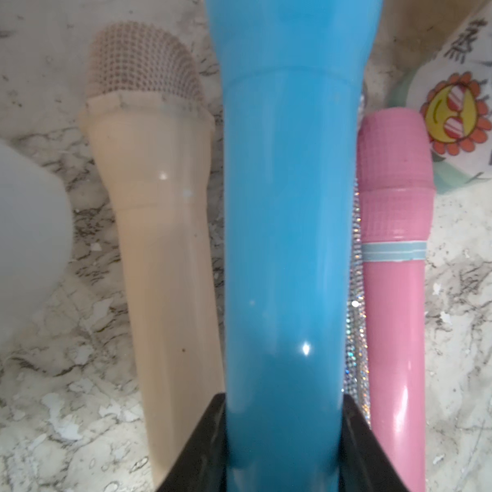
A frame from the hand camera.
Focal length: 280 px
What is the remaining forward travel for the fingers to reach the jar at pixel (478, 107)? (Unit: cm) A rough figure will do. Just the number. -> 7
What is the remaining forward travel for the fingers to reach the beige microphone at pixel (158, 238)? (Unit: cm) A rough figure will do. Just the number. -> 3
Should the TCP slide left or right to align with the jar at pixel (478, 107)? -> right
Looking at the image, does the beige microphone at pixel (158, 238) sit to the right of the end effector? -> nope
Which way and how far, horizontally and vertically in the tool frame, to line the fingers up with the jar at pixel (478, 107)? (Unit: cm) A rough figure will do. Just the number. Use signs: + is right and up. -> (9, 9)
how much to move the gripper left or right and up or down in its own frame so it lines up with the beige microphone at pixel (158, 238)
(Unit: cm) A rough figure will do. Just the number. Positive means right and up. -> (-4, 5)
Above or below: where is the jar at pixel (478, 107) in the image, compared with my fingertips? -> above
